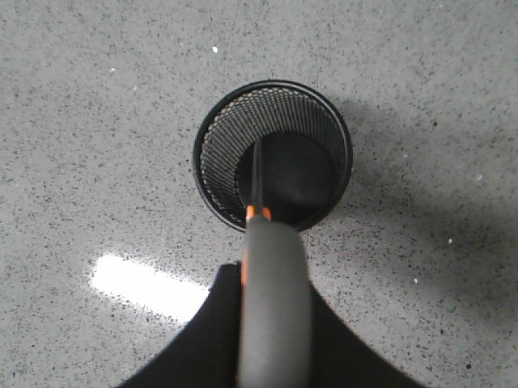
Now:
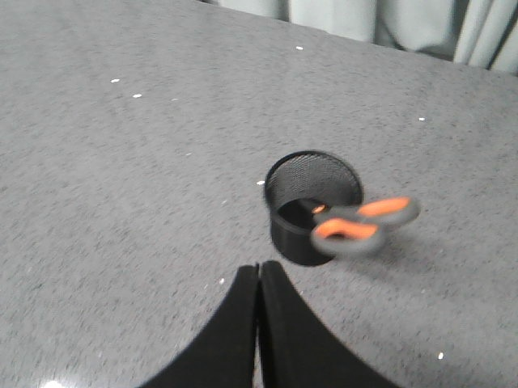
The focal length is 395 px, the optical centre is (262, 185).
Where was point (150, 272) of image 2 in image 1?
[90, 242]
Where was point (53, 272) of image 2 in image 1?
out of view
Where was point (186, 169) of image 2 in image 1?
[113, 91]
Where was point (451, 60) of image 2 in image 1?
out of view
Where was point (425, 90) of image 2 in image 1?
out of view
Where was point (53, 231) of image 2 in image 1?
out of view
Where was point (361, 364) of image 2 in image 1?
on the gripper
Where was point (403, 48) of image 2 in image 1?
out of view
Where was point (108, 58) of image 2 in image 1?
out of view
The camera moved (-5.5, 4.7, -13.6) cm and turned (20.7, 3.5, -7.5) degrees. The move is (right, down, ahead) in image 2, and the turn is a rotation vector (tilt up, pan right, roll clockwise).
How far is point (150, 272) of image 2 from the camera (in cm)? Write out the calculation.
In image 1: (90, 242)
Lens distortion: small
Without the rotation = (90, 242) rotated by (-20.7, -3.5, 7.5) degrees = (20, 377)
Parallax in x = 20 − 150 = -130 px
Pixels from centre = 20 − 262 = -242 px
Depth = (focal length × move right − pixels from centre × move ahead) / parallax = (395 × (-5.5) − (-242) × (-13.6)) / (-130) = (-2172.5 − 3291.2) / (-130) = -5463.7 / (-130) = 42.0 cm
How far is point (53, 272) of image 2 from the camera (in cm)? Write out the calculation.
In image 1: out of view, so can't triangulate
Estimated depth ≈ 42.7 cm
